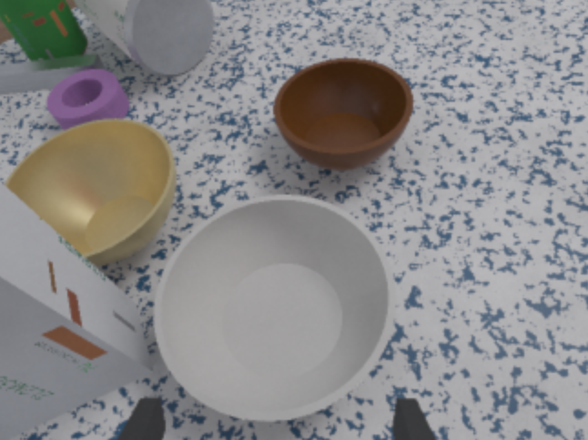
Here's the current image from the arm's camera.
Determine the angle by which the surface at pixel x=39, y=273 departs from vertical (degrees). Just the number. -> 0
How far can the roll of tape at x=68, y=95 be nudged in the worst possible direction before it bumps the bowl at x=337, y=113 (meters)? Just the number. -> 0.13
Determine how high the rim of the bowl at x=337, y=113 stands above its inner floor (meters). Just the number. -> 0.03
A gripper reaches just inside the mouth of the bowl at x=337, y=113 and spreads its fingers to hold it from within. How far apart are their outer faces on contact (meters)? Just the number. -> 0.08
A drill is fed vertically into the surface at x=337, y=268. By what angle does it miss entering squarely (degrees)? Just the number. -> 45
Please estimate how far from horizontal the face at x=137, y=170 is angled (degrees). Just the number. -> 53
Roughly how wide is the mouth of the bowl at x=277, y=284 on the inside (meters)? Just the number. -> 0.11
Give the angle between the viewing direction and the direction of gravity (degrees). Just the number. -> 35
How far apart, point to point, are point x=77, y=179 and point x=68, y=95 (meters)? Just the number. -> 0.10
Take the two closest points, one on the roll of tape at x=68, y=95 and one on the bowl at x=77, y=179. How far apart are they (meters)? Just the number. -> 0.05
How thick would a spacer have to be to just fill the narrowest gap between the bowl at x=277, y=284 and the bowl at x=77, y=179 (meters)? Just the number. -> 0.02
